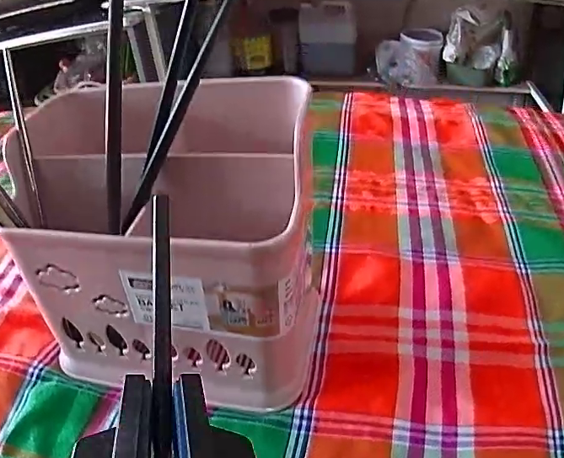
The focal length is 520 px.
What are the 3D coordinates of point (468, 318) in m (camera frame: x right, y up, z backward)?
(0.117, -0.052, -0.303)

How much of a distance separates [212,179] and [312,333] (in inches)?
4.37

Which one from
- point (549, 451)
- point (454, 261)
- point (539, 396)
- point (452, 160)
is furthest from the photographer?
point (452, 160)

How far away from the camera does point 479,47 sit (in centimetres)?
135.0

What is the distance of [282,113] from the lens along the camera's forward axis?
260mm

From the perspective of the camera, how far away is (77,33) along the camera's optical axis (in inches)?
43.66

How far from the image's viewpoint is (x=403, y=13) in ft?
4.72

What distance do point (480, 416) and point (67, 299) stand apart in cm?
22.4

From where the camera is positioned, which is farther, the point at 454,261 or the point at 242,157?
the point at 454,261

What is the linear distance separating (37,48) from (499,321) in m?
1.42

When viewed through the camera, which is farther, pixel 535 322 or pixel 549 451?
pixel 535 322

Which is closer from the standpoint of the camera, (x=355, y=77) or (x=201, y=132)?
(x=201, y=132)

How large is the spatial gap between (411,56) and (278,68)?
0.40m

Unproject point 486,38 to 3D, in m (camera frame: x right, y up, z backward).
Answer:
(0.602, 0.532, -1.327)

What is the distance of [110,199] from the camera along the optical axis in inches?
9.18

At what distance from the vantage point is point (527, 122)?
507 millimetres

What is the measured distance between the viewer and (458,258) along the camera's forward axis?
1.139 feet

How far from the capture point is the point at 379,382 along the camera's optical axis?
0.881 feet

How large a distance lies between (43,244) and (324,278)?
0.18 metres

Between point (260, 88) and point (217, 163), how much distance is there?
5.2 centimetres

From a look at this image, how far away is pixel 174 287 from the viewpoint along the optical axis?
0.725 ft

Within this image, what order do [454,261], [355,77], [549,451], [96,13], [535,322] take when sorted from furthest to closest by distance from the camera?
1. [355,77]
2. [96,13]
3. [454,261]
4. [535,322]
5. [549,451]

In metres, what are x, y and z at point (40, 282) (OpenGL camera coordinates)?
(-0.121, -0.027, -0.241)
